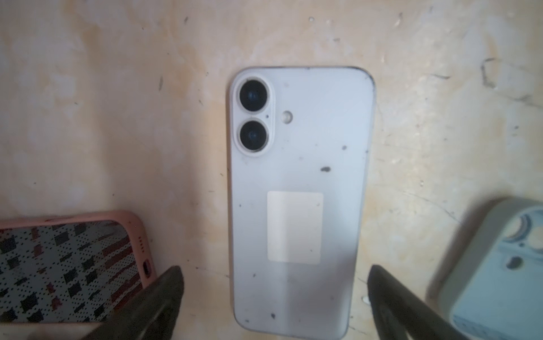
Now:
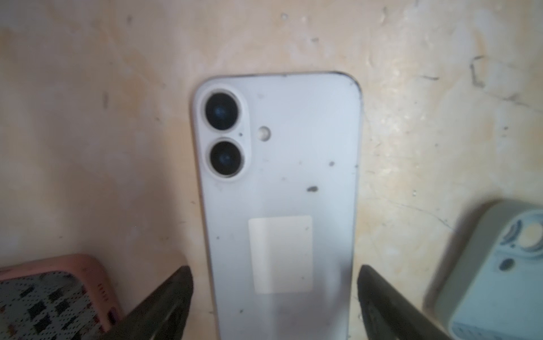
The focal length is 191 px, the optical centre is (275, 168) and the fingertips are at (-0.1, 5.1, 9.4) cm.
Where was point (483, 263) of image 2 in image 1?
[485, 258]
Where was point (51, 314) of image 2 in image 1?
[97, 255]
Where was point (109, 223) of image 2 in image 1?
[152, 187]
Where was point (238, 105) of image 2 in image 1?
[268, 91]
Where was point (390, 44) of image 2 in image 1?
[404, 45]
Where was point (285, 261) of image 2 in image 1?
[296, 233]
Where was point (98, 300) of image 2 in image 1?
[138, 250]
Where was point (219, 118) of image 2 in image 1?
[251, 101]
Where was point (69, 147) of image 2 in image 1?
[127, 120]
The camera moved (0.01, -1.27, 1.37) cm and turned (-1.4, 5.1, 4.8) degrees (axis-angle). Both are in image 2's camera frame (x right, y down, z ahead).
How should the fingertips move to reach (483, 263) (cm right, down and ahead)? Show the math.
Same point in image 1: (485, 258)
Lens distortion: small
Corrected for the turn = (485, 258) rotated by (1.4, -5.1, -4.8) degrees = (455, 229)
Disparity in y = 229 - 263 = -34 px
Pixels from centre = 229 - 168 = 61 px
Depth = (focal length × move down - pixels from centre × move ahead) / disparity = (191 × (-1.27) - 61 × 1.37) / (-34) = (-242.57 - 83.57) / (-34) = -326.14 / (-34) = 9.6 cm
Right of the camera ≈ 10.5 cm
Down from the camera ≈ 4.5 cm
From the fingertips = (right, down, depth) - fingertips = (10.5, 4.5, 9.6) - (-0.1, 5.1, 9.4) = (10.6, -0.6, 0.2) cm
Between the fingers? no
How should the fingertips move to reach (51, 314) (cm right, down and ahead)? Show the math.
Same point in image 1: (97, 255)
Lens distortion: small, but non-square pixels can throw off triangulation
Depth ≈ 10.3 cm
Right of the camera ≈ -12.1 cm
Down from the camera ≈ 7.3 cm
From the fingertips = (right, down, depth) - fingertips = (-12.1, 7.3, 10.3) - (-0.1, 5.1, 9.4) = (-12.0, 2.2, 0.9) cm
Between the fingers? no
